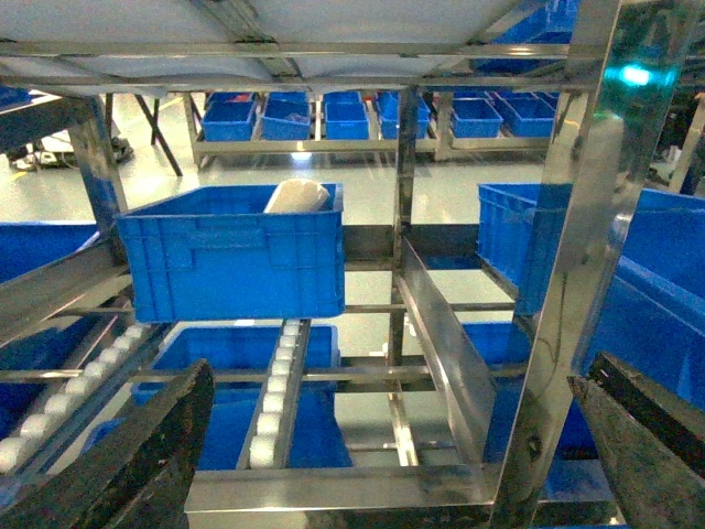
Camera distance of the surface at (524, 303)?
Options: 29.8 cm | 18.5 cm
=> 29.8 cm
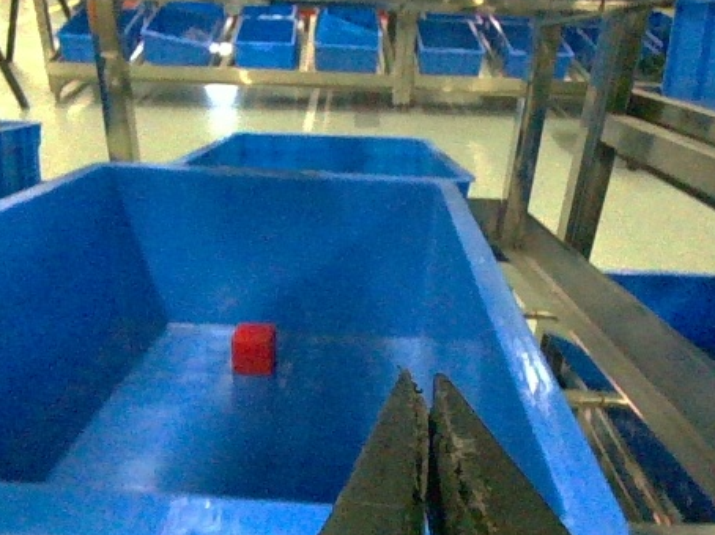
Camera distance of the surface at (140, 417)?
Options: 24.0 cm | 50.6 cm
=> 50.6 cm
